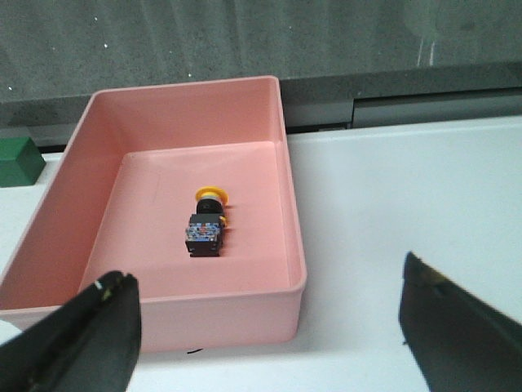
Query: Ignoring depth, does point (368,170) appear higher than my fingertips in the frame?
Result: yes
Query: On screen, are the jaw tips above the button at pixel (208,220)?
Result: no
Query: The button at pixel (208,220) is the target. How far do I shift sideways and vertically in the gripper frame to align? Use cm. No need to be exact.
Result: left 6 cm; down 12 cm
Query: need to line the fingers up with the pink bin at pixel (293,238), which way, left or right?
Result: right
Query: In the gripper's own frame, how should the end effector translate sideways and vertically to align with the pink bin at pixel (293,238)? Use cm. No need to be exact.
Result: right 3 cm; down 10 cm
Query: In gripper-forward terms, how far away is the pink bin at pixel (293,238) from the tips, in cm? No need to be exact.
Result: approximately 22 cm
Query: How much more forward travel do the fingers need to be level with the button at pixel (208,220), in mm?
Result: approximately 302 mm
